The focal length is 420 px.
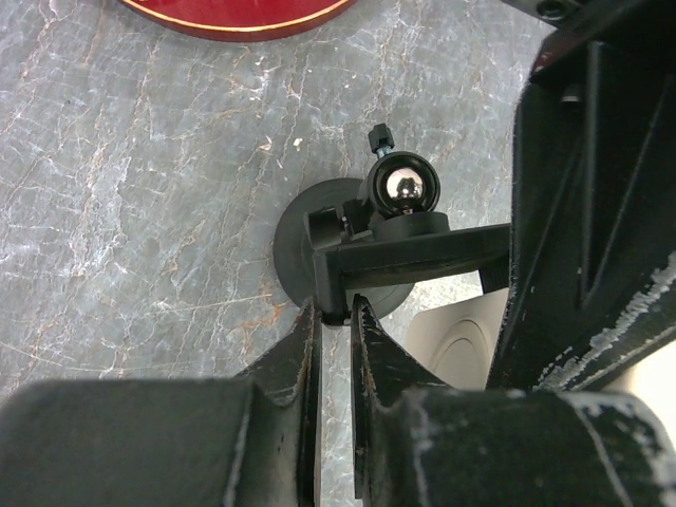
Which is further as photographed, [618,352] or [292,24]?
[292,24]

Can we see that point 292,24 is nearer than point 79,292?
No

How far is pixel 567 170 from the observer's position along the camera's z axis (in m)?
0.09

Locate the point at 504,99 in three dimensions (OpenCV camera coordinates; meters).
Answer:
(0.138, -0.133, 0.353)

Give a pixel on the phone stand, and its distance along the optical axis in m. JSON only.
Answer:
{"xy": [396, 248], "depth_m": 0.134}

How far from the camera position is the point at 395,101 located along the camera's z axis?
34.3 cm

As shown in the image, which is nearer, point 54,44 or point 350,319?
point 350,319

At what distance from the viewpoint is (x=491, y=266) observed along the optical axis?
0.459ft

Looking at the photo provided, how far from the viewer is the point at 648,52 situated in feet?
0.24

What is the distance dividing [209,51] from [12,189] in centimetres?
18.3

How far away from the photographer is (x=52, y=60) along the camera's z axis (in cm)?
32.1

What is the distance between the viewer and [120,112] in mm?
321

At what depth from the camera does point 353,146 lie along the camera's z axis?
1.097ft

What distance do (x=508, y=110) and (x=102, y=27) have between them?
0.34 metres

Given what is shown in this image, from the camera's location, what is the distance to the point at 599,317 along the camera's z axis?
7.1cm

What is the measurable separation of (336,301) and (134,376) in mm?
234

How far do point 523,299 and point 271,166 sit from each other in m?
0.26

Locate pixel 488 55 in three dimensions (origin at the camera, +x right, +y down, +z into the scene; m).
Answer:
(0.126, -0.174, 0.358)
